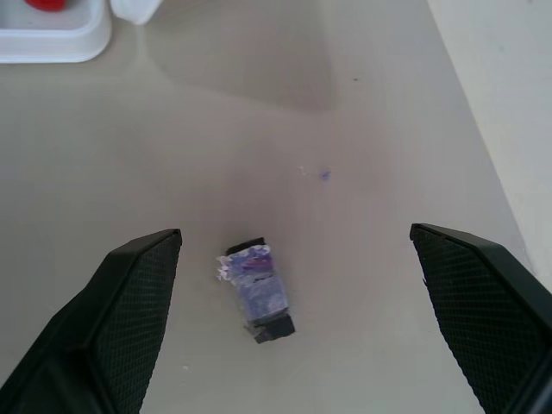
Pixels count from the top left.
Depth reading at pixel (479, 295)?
Its depth is about 7.0cm.
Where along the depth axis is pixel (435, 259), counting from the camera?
8.9cm from the camera.
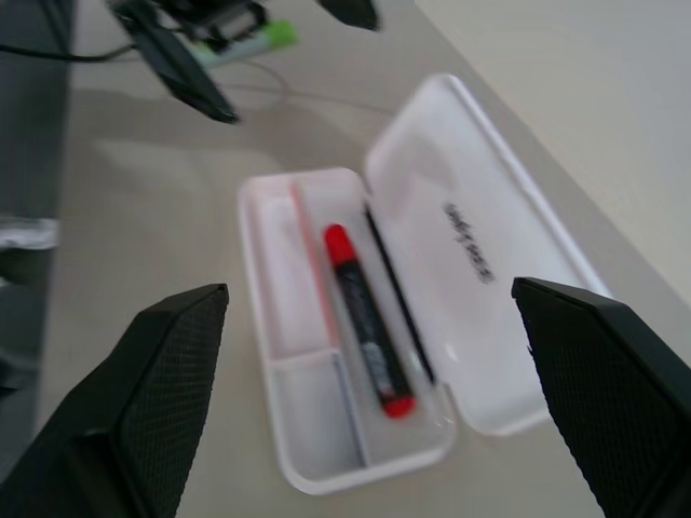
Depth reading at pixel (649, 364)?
Its depth is about 6.2cm.
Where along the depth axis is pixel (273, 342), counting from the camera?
24.5cm from the camera.
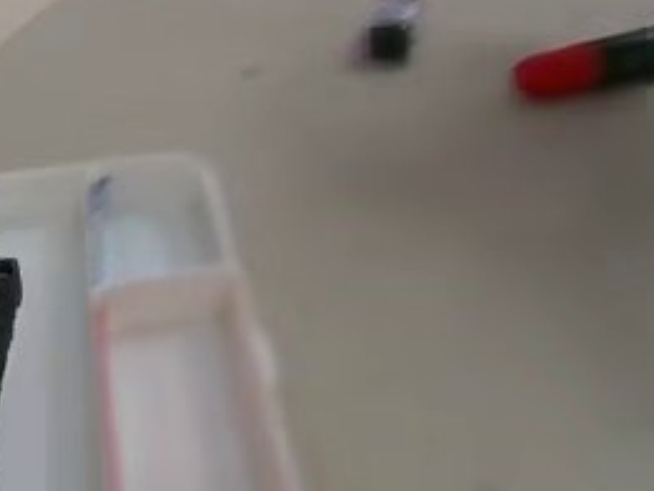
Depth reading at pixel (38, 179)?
Its depth is about 31.4cm.
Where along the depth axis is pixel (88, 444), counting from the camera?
22.4cm from the camera.
